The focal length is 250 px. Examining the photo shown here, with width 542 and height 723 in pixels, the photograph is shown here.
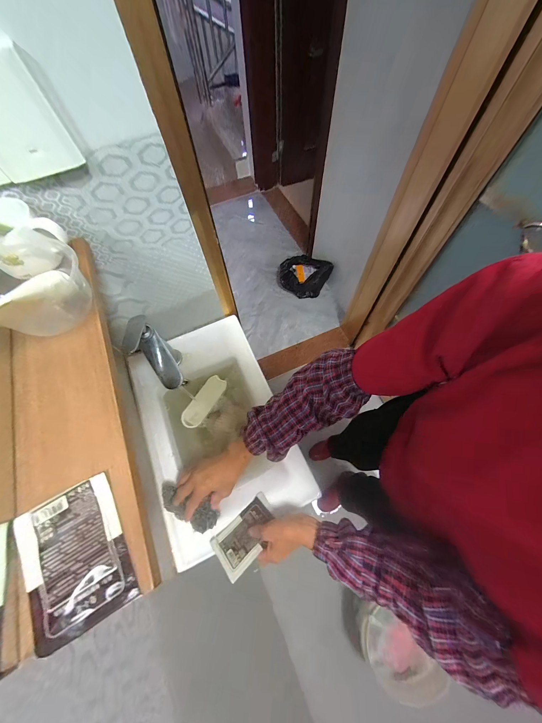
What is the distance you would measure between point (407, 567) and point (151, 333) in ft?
1.87

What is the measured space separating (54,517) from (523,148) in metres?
0.89

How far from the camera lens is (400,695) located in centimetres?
77.5

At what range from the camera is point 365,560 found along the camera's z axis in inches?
14.02

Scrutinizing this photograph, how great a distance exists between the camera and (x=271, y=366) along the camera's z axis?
1.47m

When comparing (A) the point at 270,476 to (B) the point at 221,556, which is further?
(A) the point at 270,476

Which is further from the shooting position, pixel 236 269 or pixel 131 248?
pixel 236 269

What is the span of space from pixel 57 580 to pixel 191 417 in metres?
0.42

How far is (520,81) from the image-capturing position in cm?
42.1

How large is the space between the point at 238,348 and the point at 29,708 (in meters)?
0.58

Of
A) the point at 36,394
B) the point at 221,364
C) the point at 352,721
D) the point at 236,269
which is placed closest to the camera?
the point at 36,394

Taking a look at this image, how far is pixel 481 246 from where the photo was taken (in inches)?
26.47

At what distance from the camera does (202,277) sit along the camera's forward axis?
1.822 ft

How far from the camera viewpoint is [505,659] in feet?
0.76

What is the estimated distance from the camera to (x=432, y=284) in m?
0.81

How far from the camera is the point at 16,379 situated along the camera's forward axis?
0.933 feet

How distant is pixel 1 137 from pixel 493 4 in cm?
76.7

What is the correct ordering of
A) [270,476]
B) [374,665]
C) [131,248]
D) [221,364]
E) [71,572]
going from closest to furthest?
[71,572] → [131,248] → [270,476] → [221,364] → [374,665]

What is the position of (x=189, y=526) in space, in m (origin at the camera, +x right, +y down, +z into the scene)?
(-0.160, 0.324, 0.496)

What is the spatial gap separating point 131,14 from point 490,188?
679mm

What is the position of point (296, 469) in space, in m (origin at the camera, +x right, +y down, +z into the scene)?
(0.055, 0.232, 0.545)

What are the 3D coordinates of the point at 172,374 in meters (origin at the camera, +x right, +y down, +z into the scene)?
(-0.192, 0.026, 0.494)
